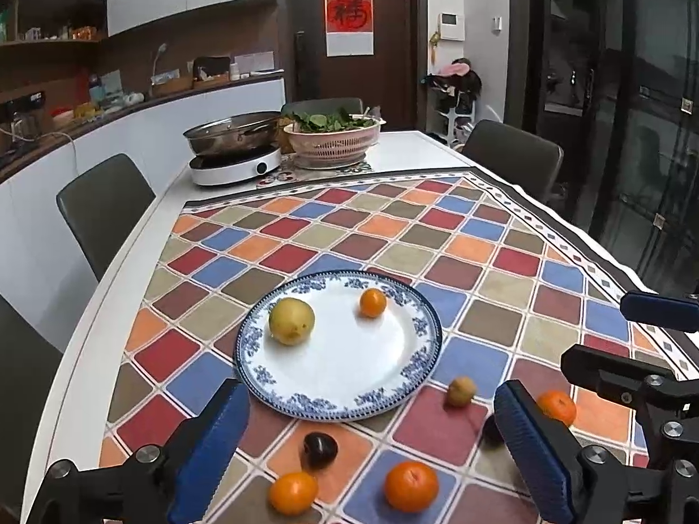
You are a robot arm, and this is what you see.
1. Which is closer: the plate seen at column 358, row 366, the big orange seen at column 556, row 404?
The big orange
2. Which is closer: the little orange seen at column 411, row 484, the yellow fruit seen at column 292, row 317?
The little orange
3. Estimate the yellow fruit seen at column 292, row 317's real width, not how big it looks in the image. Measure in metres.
Around 0.046 m
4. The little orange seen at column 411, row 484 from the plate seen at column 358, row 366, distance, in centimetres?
Around 14.3 cm
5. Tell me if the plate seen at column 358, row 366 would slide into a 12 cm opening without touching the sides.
No
